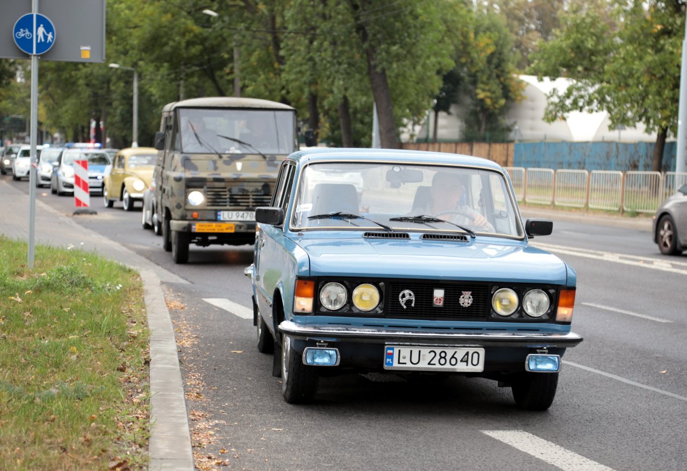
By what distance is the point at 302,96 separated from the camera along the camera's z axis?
2183 inches

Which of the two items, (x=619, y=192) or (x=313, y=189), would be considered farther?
(x=619, y=192)

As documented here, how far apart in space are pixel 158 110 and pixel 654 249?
191 feet

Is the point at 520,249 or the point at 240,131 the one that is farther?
the point at 240,131

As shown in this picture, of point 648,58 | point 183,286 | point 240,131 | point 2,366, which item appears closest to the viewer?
point 2,366

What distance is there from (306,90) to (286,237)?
41.5 m

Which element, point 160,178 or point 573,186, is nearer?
point 160,178

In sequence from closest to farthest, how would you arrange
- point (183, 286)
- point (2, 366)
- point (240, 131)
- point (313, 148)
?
1. point (2, 366)
2. point (313, 148)
3. point (183, 286)
4. point (240, 131)

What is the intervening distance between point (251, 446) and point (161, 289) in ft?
21.4

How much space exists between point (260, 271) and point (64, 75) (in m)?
73.8

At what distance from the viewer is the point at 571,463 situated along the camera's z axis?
5.70m

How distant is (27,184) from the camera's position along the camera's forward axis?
50.6 metres

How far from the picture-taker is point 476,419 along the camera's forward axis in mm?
6730

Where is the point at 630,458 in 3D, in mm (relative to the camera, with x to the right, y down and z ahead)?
(1477, 1151, 5855)

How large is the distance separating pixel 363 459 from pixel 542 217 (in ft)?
92.7

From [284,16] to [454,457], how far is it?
43.5m

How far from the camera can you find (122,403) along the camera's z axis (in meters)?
6.22

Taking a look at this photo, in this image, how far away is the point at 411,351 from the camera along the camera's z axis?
6395mm

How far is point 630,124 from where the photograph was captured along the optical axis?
142ft

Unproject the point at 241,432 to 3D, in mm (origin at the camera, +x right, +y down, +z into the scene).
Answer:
(-554, 1072, 6199)

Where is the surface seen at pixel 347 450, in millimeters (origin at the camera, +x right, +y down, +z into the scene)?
(21, 1109, 5852)

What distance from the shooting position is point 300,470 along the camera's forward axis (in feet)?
17.8

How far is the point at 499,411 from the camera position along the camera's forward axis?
276 inches
